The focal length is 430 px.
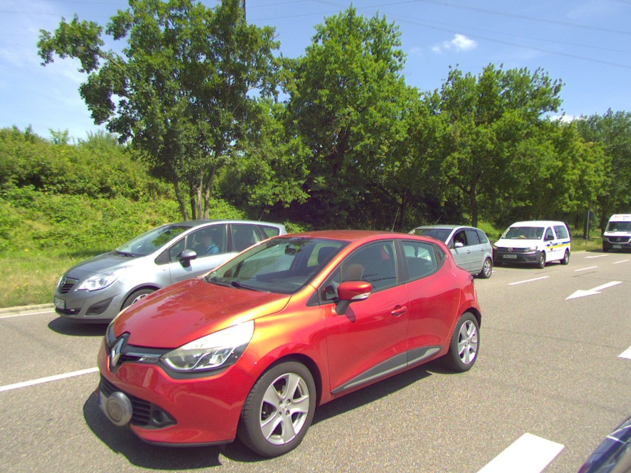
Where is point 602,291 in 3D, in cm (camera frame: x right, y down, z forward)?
(656, 121, 1052)

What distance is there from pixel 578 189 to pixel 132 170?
3131 centimetres

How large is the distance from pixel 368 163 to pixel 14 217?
65.4 ft

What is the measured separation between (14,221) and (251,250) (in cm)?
1544

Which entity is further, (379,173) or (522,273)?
(379,173)

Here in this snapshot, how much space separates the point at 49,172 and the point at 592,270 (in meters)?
22.5

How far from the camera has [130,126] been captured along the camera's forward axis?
10.9 meters

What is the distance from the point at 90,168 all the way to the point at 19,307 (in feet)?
52.3

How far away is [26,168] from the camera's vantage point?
59.3ft

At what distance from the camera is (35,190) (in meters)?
19.0

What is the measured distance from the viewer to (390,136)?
26539 millimetres

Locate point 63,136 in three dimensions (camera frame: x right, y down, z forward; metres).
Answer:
(-14.19, -5.41, 22.76)

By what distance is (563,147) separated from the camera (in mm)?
32439

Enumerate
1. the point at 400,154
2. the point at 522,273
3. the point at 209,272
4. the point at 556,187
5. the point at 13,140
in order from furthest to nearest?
the point at 556,187 → the point at 400,154 → the point at 13,140 → the point at 522,273 → the point at 209,272

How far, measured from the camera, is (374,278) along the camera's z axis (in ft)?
16.9

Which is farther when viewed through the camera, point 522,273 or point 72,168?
point 72,168

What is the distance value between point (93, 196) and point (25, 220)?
204 inches

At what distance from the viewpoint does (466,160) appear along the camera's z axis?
23.3 m

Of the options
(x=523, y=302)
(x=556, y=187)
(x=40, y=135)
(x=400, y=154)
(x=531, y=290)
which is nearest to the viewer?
(x=523, y=302)

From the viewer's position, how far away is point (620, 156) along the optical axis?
149ft

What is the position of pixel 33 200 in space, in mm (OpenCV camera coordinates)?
(-12158, -1476, 17391)

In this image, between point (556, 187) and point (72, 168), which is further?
point (556, 187)

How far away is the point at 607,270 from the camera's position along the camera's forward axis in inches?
628
